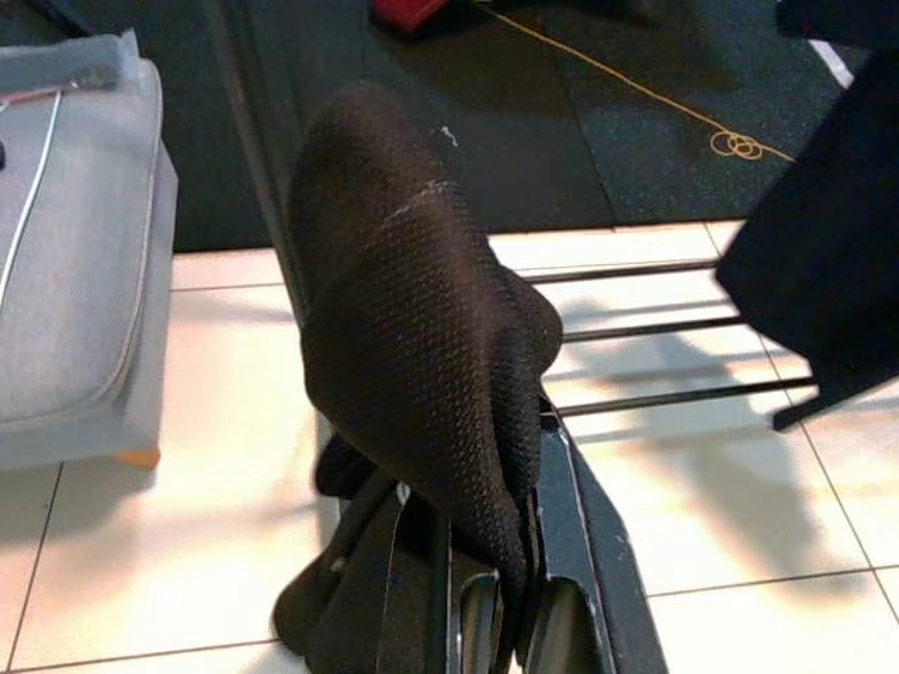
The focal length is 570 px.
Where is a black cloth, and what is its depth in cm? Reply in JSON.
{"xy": [429, 343], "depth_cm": 6.5}
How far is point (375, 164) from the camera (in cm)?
7.6
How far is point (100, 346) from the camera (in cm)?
48.0
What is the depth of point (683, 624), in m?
0.682
